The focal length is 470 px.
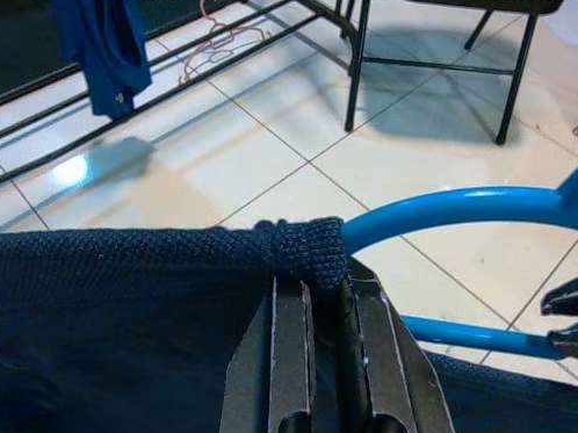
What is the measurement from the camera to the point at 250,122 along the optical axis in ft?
3.690

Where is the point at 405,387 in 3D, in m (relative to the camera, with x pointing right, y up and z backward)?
(0.017, -0.025, -0.070)

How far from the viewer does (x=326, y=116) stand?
116.5 centimetres

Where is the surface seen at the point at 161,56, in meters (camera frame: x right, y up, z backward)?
(-0.332, 0.419, -1.206)

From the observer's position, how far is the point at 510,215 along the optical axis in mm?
93

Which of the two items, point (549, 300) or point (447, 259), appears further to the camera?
point (447, 259)

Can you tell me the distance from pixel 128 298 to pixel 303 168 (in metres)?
0.963

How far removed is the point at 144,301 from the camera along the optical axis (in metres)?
0.111

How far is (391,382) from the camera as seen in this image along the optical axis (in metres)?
0.070

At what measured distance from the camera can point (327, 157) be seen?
3.575 ft

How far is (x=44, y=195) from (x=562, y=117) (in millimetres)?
1331

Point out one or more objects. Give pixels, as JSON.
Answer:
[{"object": "hanger", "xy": [465, 209]}]

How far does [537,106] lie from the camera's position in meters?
1.312

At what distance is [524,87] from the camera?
135.3 cm

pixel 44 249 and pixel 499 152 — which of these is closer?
pixel 44 249

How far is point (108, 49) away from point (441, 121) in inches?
32.58

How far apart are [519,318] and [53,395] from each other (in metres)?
0.955
